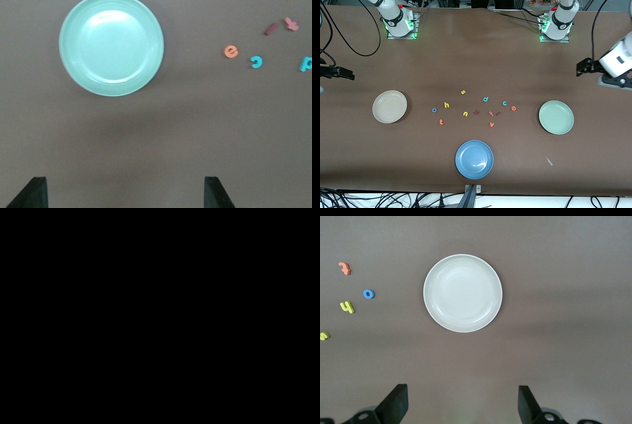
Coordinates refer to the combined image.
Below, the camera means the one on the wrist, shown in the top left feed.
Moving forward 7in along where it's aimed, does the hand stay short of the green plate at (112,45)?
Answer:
Yes
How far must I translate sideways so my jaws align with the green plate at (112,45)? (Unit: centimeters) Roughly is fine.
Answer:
Left: 5cm
